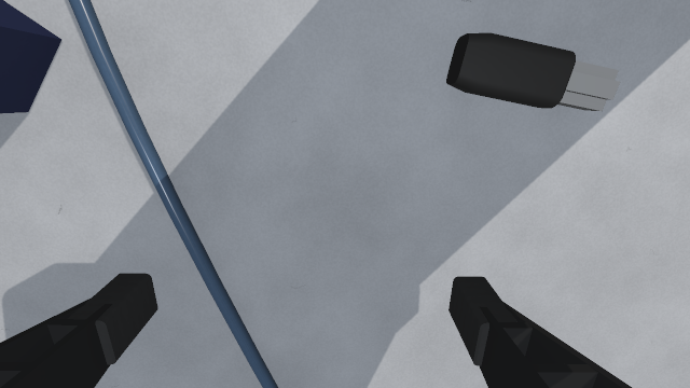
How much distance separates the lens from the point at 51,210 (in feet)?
0.356

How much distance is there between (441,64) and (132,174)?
0.346ft

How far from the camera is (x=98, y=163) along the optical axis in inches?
4.11

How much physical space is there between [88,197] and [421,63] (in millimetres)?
117

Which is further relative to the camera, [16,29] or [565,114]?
[565,114]

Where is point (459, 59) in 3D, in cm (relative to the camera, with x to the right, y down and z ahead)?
(3.2, -3.8, 9.1)

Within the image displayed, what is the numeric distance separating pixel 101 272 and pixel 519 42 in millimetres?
154

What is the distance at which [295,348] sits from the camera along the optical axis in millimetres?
128

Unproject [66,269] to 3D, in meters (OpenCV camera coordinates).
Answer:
(-0.100, 0.027, 0.115)

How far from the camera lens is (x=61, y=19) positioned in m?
0.092

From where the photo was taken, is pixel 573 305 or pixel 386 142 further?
pixel 573 305

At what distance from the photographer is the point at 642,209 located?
0.377 feet

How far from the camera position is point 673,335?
131 millimetres

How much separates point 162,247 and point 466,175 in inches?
4.28

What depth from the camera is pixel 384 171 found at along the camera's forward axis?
0.355ft

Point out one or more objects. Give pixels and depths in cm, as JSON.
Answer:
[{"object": "plug", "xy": [528, 73], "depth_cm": 8.9}]

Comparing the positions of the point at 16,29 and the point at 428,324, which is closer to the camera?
the point at 16,29

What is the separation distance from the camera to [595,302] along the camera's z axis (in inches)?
4.94
